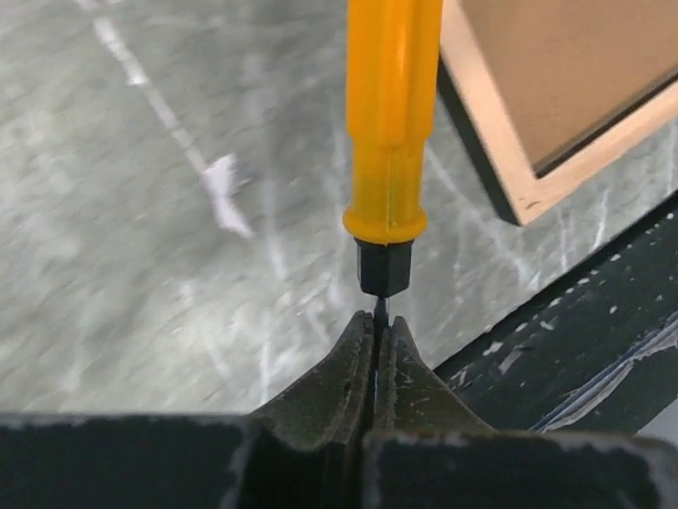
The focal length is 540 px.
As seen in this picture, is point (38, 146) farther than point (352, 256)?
No

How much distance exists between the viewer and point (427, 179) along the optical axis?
230mm

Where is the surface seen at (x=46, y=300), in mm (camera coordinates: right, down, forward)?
(-102, 16, 203)

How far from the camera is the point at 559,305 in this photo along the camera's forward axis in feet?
0.87

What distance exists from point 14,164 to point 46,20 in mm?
47

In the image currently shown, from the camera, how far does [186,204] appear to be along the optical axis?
0.21 metres

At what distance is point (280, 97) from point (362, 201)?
0.343ft

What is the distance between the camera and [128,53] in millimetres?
189

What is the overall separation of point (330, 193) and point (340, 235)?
1.8 cm

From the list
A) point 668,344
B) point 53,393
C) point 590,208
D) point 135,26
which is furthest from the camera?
point 668,344

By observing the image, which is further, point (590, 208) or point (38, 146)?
point (590, 208)

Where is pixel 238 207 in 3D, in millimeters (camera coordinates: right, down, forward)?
(-37, -18, 212)

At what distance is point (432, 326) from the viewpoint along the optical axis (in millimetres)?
250

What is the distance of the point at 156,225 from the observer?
20.6 cm

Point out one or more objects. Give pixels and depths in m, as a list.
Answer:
- orange screwdriver [392, 83]: 0.102 m

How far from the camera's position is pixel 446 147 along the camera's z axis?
22.9 cm

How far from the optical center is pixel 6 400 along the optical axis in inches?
8.20

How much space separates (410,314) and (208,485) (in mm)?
217
